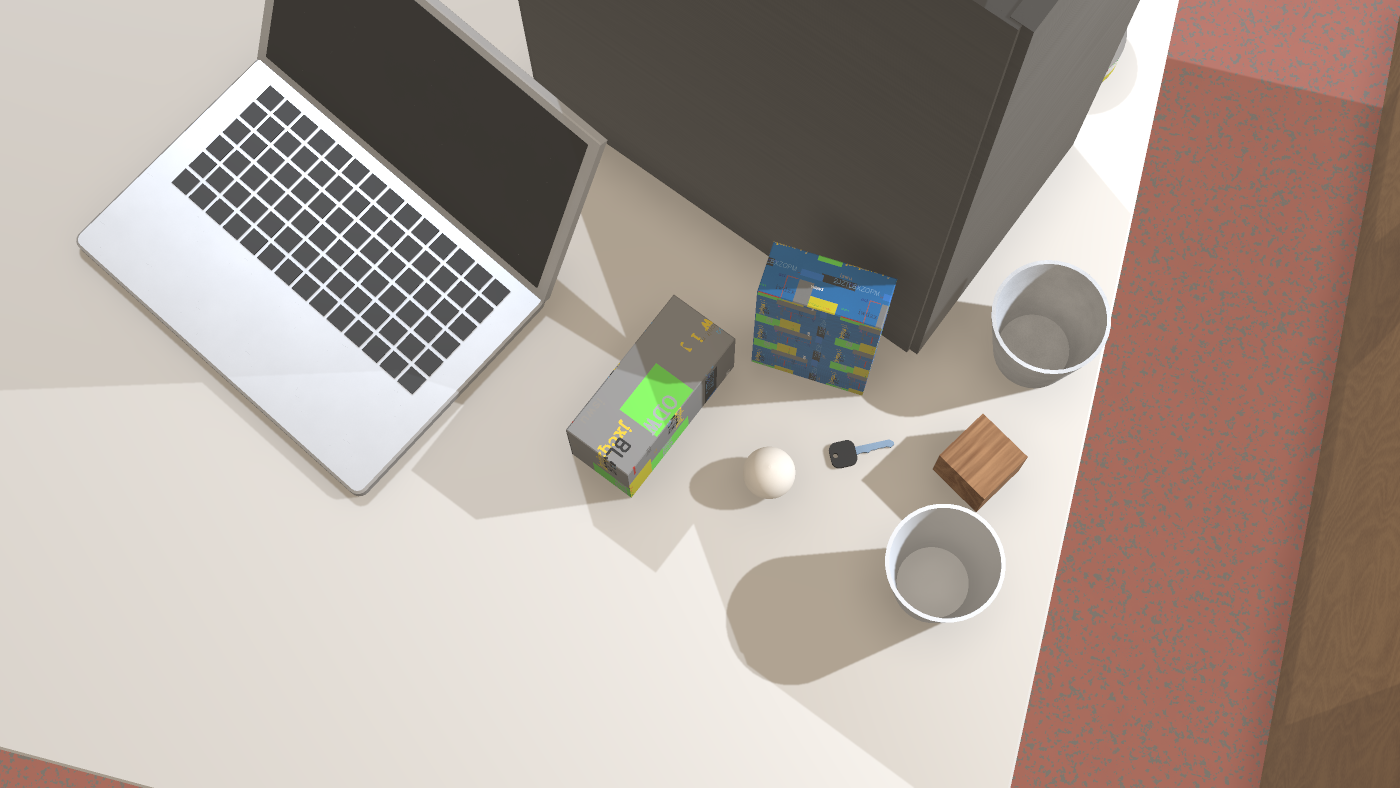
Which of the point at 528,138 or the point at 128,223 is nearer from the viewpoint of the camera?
the point at 528,138

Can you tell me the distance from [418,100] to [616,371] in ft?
0.84

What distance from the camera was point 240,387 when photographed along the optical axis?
153.0cm

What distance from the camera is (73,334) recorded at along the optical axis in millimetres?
1554

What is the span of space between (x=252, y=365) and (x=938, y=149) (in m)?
0.61

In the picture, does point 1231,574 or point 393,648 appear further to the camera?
point 1231,574

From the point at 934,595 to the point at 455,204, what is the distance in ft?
1.56

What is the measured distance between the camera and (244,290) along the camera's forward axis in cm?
155.1

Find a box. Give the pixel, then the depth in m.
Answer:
[652, 395], 1.462 m

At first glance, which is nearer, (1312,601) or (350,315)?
(350,315)

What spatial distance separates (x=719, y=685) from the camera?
1.48m

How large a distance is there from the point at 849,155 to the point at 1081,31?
0.18m

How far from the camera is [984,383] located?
1542 mm

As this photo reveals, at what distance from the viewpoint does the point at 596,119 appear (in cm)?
156.0

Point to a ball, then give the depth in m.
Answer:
(769, 472), 1.483 m

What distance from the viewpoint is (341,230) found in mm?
1563

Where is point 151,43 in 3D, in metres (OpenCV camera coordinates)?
(-0.447, -0.285, 1.620)

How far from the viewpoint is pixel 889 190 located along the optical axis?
129.1 centimetres

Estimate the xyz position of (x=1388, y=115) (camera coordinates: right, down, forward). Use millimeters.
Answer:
(772, -312, 2231)
